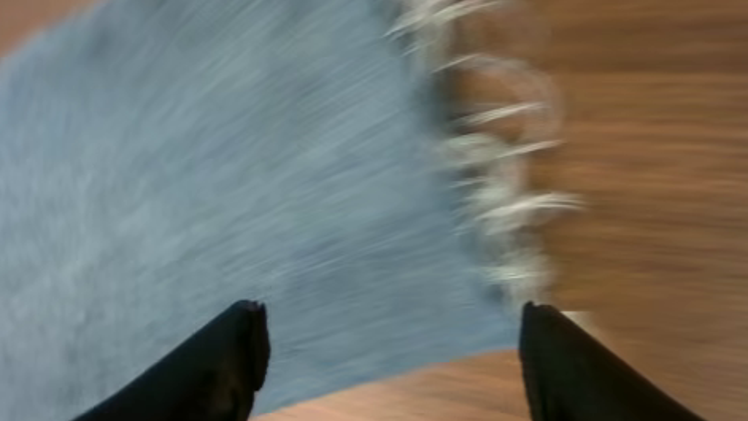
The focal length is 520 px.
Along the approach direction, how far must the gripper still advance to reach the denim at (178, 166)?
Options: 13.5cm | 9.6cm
9.6cm
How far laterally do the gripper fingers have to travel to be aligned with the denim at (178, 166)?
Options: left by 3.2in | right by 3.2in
left by 3.2in
